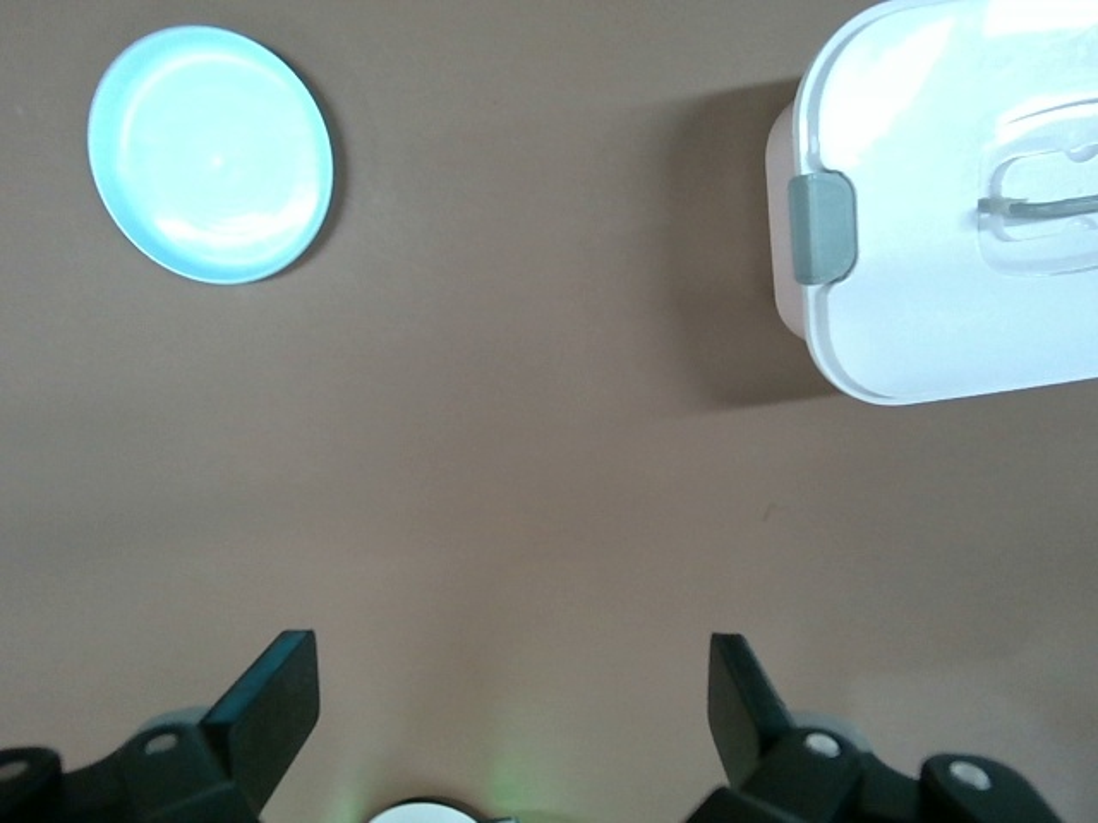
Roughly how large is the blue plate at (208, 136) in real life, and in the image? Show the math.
Physical size ~ 18.5 cm
Edge pixels: (127, 237), (292, 72)
Size in the image = sqrt((292 - 127)**2 + (237 - 72)**2) = 233 px
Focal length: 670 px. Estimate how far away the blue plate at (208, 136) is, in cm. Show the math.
Distance from the camera = focal length * physical size / size in the image = 670 * 18.5 / 233 = 53.2 cm
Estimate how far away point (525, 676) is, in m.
0.649
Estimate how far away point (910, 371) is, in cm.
42.1
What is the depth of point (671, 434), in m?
0.589
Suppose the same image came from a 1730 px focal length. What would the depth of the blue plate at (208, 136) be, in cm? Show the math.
Distance from the camera = focal length * physical size / size in the image = 1730 * 18.5 / 233 = 137.4 cm
